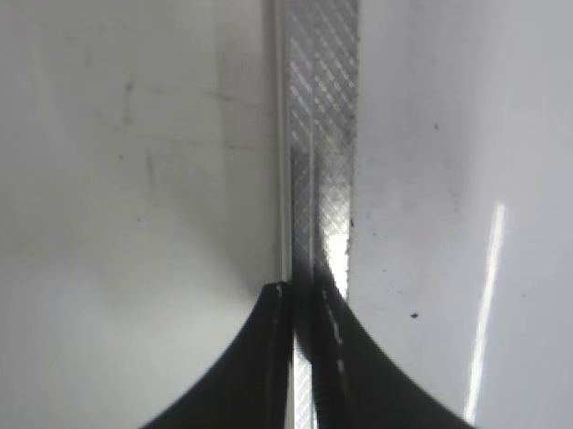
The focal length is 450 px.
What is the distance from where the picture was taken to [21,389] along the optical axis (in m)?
0.126

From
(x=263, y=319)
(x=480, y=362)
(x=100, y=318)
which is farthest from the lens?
(x=480, y=362)

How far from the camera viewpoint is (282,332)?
0.094 metres

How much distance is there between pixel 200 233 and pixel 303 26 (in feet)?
0.186

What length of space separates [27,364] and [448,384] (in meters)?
0.124

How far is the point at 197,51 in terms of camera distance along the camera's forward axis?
102 mm

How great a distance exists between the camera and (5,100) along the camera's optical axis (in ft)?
0.325

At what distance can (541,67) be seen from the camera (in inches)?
4.46

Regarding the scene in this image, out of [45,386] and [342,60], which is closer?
[342,60]

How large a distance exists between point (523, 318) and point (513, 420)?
0.041m

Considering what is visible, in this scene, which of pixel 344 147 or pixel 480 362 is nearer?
pixel 344 147

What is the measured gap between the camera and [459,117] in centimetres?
11.4

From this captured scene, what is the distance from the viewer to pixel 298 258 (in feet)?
0.383

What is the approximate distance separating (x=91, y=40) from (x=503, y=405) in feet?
0.537

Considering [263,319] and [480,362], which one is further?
[480,362]

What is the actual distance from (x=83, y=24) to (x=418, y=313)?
11.4 cm

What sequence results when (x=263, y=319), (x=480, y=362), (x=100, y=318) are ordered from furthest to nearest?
(x=480, y=362) > (x=100, y=318) > (x=263, y=319)

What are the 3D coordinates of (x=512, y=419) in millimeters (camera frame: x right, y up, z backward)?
(77, -70, -158)

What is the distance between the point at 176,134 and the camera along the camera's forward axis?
108 millimetres

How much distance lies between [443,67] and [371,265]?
0.054 m

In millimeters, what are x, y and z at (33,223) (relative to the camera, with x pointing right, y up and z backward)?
(-61, -2, -110)

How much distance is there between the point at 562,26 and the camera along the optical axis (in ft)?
0.362

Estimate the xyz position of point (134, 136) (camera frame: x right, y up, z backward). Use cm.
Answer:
(-3.6, 1.8, -10.6)
